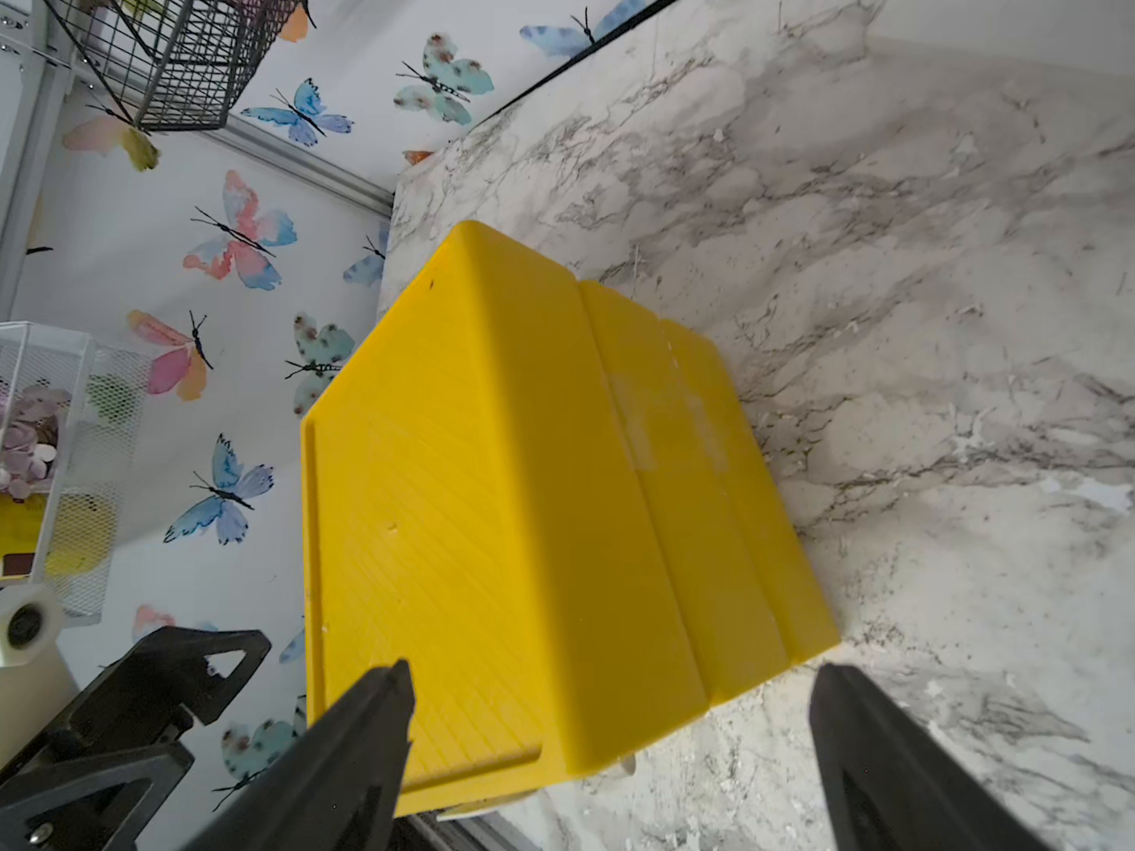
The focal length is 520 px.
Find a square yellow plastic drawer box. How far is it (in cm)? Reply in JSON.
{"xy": [554, 544], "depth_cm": 17.9}
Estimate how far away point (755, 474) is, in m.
0.33
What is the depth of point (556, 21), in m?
0.54
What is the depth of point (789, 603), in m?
0.28
